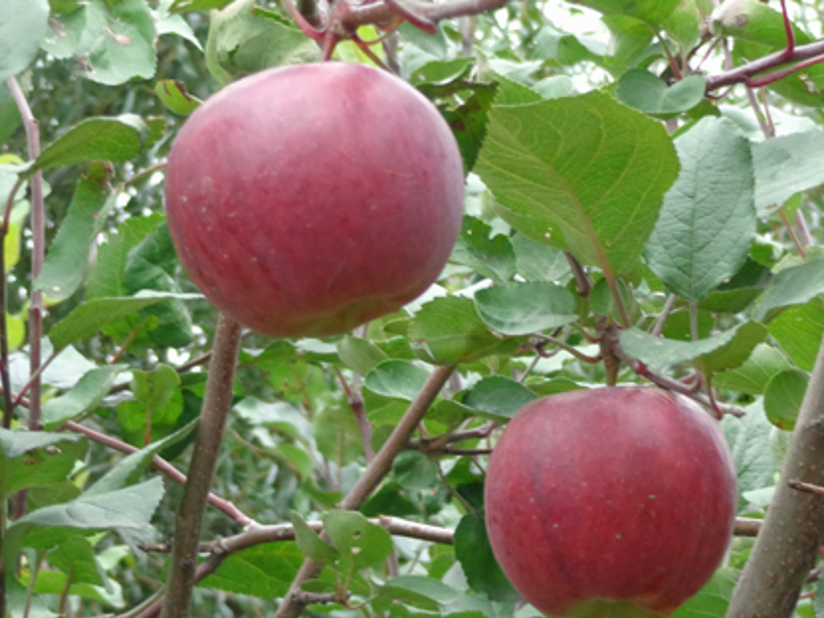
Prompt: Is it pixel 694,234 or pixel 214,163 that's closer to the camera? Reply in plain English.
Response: For pixel 694,234 versus pixel 214,163, closer to the camera is pixel 214,163.

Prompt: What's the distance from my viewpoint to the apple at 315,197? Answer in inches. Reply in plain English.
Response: The camera is separated from the apple at 315,197 by 17.1 in.

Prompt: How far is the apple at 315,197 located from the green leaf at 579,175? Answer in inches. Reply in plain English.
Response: The vector from the apple at 315,197 to the green leaf at 579,175 has a length of 3.7 in.

